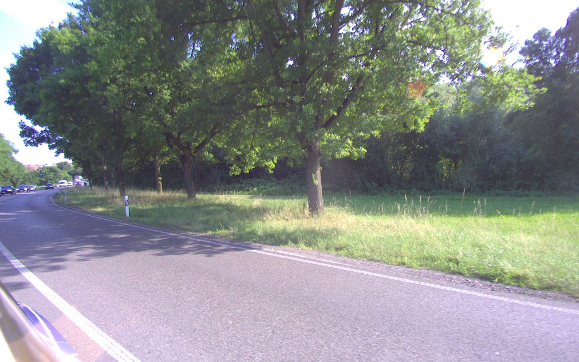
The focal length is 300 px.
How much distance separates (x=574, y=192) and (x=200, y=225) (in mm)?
26364

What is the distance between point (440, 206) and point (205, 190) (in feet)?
97.0

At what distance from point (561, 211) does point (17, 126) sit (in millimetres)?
36573

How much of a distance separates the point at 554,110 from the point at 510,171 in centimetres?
568

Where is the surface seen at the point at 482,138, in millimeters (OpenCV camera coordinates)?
(16872, -3479, 25706)

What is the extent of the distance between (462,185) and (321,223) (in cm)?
2140

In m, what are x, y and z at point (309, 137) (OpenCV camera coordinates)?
(0.83, -1.40, 10.08)

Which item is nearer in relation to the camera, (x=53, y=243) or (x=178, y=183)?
(x=53, y=243)

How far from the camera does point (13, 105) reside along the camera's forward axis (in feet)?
77.8

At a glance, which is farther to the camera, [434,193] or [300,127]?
[434,193]

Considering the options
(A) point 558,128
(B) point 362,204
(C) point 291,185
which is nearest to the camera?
(B) point 362,204

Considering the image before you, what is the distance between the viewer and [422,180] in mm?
28215

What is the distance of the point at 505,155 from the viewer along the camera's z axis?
25592 millimetres

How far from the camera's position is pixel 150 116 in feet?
59.3

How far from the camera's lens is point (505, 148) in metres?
25.6

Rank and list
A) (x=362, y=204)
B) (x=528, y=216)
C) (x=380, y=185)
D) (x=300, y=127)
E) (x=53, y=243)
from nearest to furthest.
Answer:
1. (x=53, y=243)
2. (x=300, y=127)
3. (x=528, y=216)
4. (x=362, y=204)
5. (x=380, y=185)

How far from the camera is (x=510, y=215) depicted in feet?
49.6

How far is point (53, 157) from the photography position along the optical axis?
46.2 metres

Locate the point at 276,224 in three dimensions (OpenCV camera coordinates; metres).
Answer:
(-0.31, 1.49, 10.40)

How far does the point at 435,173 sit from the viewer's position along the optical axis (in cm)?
2718

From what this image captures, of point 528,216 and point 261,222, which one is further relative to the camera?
point 528,216

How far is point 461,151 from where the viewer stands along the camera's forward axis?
26.3m

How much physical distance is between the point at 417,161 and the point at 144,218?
77.9ft
